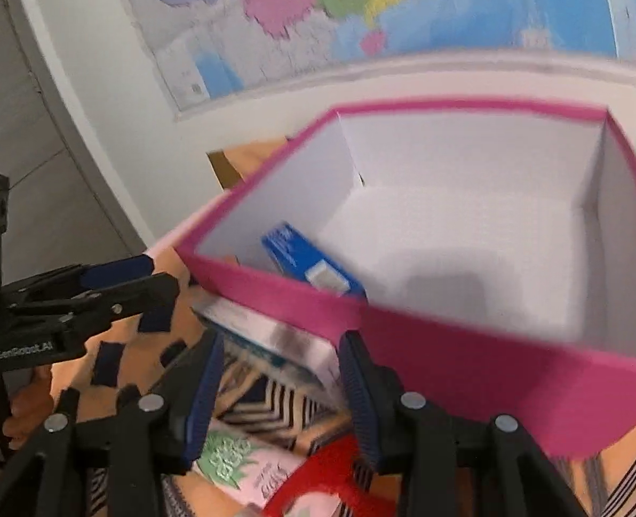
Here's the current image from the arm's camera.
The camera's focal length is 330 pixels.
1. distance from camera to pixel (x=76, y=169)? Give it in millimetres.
1025 millimetres
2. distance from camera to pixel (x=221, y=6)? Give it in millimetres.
372 millimetres
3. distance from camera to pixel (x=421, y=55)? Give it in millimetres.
293 millimetres
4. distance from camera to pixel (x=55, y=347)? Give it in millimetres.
107 millimetres
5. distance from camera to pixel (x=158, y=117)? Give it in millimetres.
684 millimetres
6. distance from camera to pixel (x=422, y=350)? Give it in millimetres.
124 millimetres
